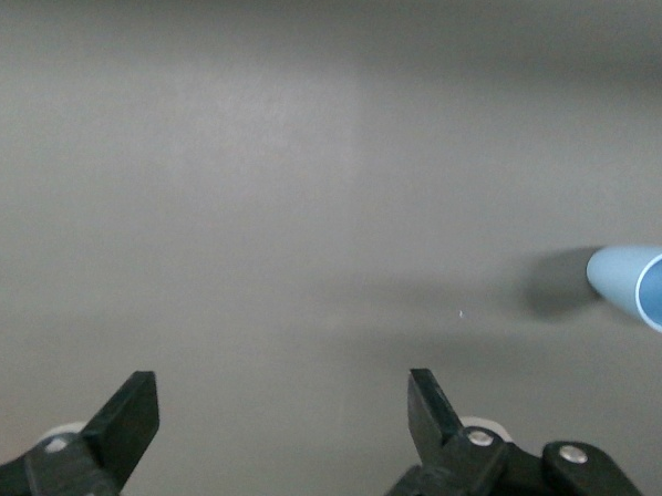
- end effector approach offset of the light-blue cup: 25.0 cm
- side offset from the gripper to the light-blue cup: right: 31.4 cm
